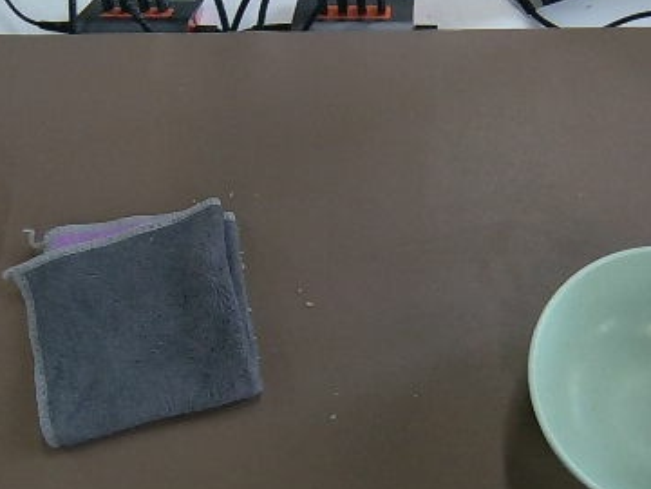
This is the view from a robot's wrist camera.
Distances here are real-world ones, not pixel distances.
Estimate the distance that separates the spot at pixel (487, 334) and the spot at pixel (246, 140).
about 19 cm
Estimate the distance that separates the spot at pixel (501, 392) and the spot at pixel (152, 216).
about 23 cm
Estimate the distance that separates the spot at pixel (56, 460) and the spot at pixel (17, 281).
about 11 cm
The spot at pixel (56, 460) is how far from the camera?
about 46 cm
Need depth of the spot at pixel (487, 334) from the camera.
about 46 cm
